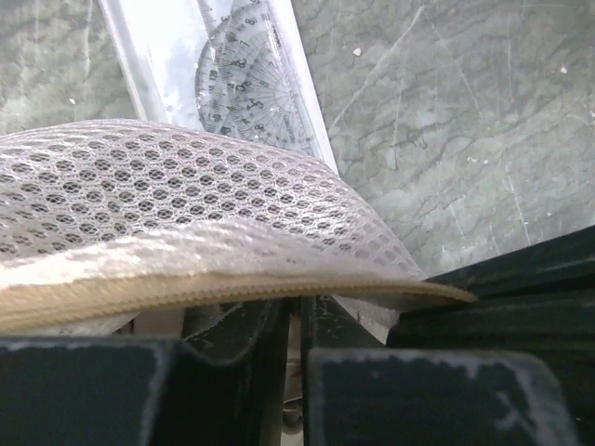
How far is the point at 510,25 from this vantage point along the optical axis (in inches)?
8.84

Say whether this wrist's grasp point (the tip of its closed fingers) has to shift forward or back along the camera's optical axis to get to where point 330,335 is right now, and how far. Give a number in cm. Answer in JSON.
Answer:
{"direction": "back", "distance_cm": 6.8}

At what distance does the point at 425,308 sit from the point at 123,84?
16.3 centimetres

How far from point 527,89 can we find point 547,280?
0.211 m

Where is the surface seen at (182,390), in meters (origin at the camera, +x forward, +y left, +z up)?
(0.037, 0.010, -0.015)

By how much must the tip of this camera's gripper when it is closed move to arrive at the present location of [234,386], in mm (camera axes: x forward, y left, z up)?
(-104, 8, 0)

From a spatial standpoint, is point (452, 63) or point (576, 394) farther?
point (452, 63)

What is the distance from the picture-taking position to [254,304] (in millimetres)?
101

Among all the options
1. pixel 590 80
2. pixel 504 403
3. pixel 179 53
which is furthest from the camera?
pixel 590 80

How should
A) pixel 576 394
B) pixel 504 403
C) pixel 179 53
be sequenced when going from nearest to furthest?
pixel 504 403, pixel 576 394, pixel 179 53

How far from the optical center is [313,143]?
199 mm

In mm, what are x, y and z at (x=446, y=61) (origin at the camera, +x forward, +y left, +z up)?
(216, -82, 88)

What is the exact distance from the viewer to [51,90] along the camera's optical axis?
0.570 feet

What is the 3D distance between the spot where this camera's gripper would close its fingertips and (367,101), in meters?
0.106

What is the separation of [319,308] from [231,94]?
126 mm

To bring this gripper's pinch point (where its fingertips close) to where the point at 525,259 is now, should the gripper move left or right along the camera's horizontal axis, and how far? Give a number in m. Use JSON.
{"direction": "right", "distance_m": 0.039}

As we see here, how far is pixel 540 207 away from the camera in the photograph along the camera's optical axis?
0.236 metres

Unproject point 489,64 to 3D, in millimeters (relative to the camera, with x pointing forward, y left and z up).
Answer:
(223, -109, 90)

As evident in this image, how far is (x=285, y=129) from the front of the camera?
7.68 inches

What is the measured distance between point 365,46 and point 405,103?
0.036m

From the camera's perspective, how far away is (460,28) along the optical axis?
0.713 ft

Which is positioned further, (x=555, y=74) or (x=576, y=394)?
(x=555, y=74)

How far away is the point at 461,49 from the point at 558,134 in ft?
0.269

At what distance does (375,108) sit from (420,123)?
28mm

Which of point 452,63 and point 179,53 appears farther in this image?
point 452,63

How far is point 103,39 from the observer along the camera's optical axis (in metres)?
0.177

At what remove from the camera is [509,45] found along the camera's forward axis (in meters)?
0.225
